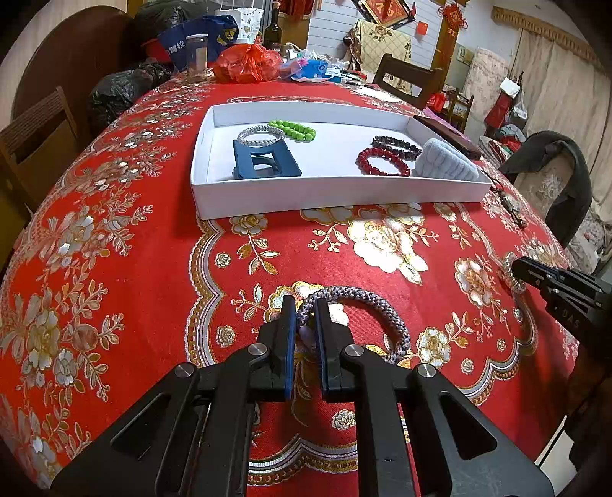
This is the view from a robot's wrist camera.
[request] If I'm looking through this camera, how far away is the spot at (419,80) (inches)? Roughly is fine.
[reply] 25 inches
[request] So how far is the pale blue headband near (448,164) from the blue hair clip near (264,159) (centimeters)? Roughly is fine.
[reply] 19 centimeters
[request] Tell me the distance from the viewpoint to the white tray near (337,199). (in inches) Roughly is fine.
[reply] 7 inches
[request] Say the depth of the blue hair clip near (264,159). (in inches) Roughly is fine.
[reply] 8 inches
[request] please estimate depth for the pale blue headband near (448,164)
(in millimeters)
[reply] 212 millimeters
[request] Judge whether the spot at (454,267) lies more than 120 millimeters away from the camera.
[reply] Yes
